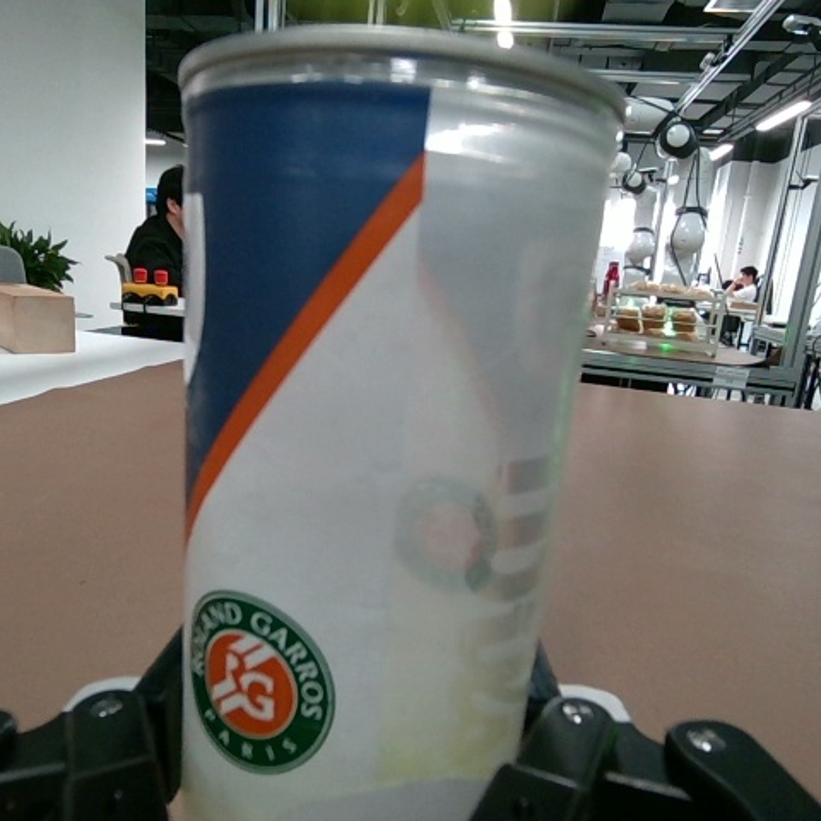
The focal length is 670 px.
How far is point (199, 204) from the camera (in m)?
0.091
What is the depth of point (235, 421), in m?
0.092
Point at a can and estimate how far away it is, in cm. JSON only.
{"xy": [382, 430], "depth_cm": 8.8}
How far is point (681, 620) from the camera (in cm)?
37.6
